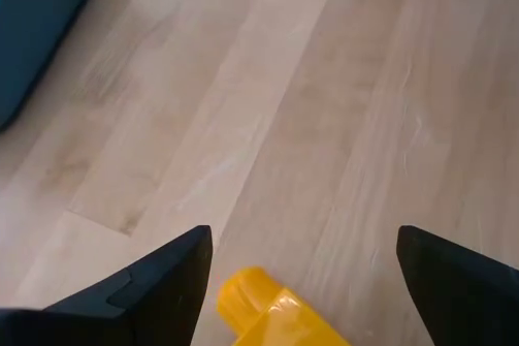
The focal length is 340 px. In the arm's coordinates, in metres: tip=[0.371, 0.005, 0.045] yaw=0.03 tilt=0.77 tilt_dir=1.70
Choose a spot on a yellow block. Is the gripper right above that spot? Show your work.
Yellow block: pixel (285, 328)
Going straight down, the gripper lands at: (305, 272)
Offset right in the picture ≈ -0.008 m
Offset up in the picture ≈ -0.025 m
Picture right, in the arm's axes = (cos(yaw), sin(yaw)) = (cos(0.03), sin(0.03)) = (1.000, 0.030)
Picture up, in the arm's axes = (-sin(yaw), cos(yaw)) = (-0.030, 1.000)
Move = offset right · picture right + offset up · picture up = -0.008 · (1.000, 0.030) + (-0.025) · (-0.030, 1.000) = (-0.007, -0.025) m
Goal = tip + move = (0.371, 0.005) + (-0.007, -0.025) = (0.364, -0.020) m
Distance to move = √((-0.007)² + (-0.025)²) = 0.026 m
Lined up (within 0.02 m)? 0.026 ≥ 0.02, so no
